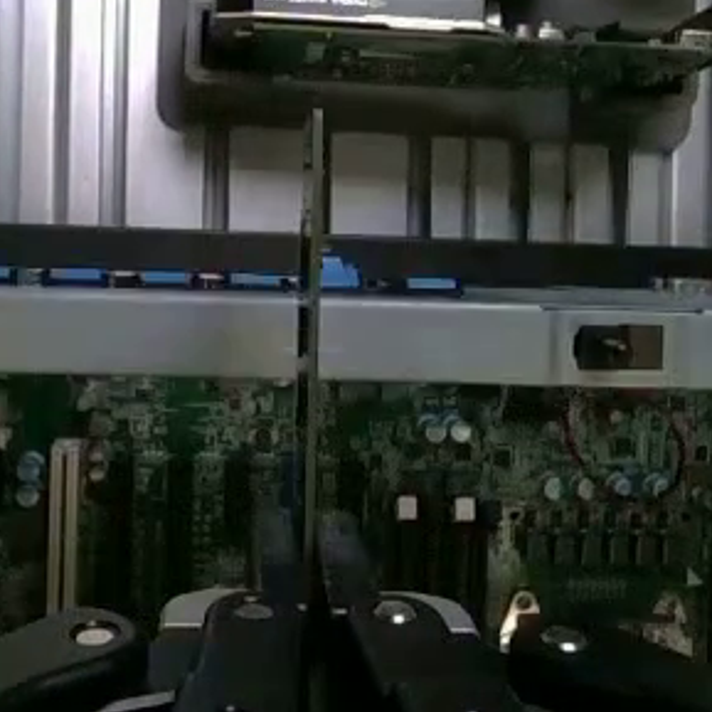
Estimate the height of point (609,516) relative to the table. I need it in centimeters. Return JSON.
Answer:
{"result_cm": 1.6}
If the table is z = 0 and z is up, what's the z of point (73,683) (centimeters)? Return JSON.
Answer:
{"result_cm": 27.2}
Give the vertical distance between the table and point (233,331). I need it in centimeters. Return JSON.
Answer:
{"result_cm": 16.8}
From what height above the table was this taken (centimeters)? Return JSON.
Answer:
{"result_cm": 36.8}
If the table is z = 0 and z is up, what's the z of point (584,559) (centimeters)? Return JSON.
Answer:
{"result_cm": 2.0}
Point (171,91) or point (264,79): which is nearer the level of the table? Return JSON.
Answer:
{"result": "point (171,91)"}
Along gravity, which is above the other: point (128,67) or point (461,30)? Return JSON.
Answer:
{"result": "point (461,30)"}
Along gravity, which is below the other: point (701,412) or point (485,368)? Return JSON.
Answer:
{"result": "point (701,412)"}
